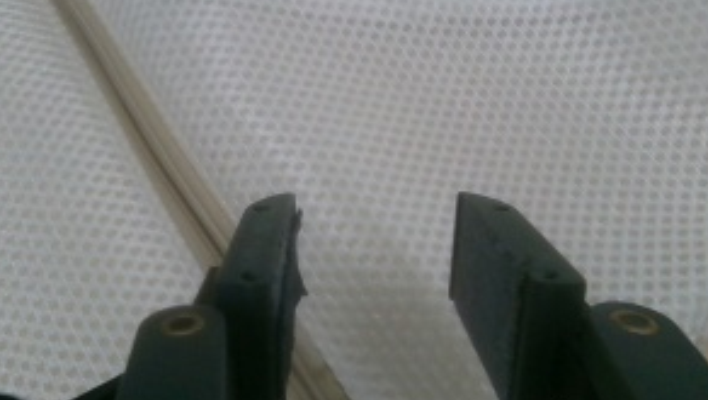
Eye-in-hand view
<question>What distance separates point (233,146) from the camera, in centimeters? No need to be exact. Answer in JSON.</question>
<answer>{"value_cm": 16}</answer>
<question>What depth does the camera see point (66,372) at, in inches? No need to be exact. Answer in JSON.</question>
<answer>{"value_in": 5}</answer>
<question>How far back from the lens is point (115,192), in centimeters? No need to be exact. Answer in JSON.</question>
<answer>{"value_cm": 16}</answer>
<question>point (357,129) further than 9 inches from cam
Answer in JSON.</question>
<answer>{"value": false}</answer>
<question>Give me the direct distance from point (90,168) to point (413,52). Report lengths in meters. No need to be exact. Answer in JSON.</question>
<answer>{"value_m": 0.11}</answer>
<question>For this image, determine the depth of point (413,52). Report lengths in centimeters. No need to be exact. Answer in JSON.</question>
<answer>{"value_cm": 18}</answer>
